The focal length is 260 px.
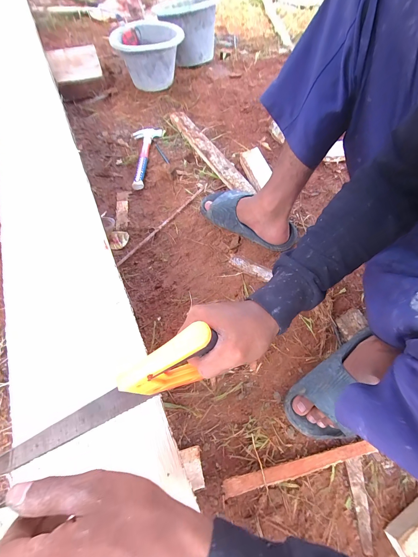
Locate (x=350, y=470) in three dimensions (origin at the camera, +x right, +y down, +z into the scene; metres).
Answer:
(0.239, 0.325, 0.434)

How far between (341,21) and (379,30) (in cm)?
6.2

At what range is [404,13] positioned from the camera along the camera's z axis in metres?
0.330

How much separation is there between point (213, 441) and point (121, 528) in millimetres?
316

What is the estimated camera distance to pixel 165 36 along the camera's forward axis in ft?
3.582

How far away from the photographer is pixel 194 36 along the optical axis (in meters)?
1.131

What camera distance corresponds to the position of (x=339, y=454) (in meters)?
0.431

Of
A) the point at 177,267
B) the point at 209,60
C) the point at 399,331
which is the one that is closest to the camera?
the point at 399,331

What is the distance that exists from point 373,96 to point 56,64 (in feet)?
3.922

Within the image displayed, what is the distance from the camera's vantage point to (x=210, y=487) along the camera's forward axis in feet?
1.383

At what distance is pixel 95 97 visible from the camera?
981 millimetres

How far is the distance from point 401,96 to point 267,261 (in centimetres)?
35.4

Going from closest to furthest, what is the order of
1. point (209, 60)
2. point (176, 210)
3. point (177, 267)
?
point (177, 267), point (176, 210), point (209, 60)

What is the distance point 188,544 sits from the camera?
0.170 metres

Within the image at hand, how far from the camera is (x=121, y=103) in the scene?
0.979 metres

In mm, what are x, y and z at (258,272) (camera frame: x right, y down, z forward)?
(116, -15, 599)

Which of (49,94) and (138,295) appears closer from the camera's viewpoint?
(138,295)

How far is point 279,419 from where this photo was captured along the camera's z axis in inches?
18.23

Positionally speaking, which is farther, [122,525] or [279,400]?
[279,400]

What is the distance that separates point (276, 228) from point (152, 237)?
12.59 inches

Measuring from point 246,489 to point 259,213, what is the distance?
506mm

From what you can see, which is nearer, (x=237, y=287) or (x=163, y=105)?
(x=237, y=287)

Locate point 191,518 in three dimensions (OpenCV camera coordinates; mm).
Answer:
(-13, 171, 183)
